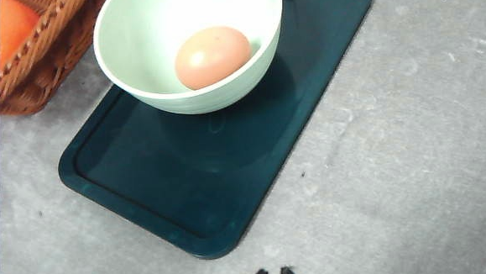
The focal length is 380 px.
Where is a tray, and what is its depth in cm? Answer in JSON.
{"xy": [206, 156], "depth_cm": 28.8}
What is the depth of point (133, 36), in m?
0.29
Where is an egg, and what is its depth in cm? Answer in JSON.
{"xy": [211, 57], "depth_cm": 26.5}
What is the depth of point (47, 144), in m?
0.32
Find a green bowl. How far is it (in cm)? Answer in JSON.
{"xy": [156, 81], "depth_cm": 29.6}
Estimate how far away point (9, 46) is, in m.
0.29
